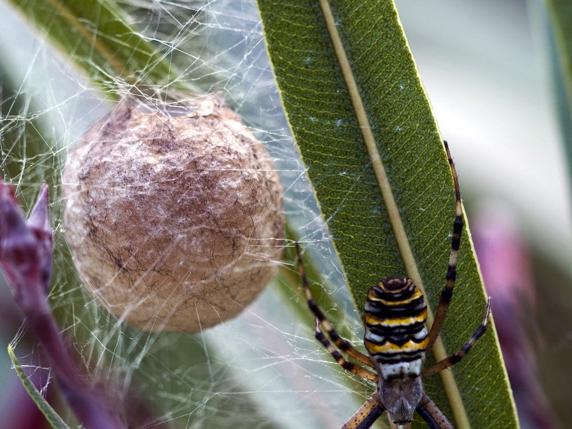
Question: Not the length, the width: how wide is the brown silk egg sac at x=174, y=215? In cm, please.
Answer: 2.1 cm.

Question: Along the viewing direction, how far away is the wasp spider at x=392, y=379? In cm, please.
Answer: 11.2 cm.

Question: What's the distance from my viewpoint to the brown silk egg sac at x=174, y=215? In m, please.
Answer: 0.098 m.

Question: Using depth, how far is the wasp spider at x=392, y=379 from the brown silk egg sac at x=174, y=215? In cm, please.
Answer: 3.1 cm.

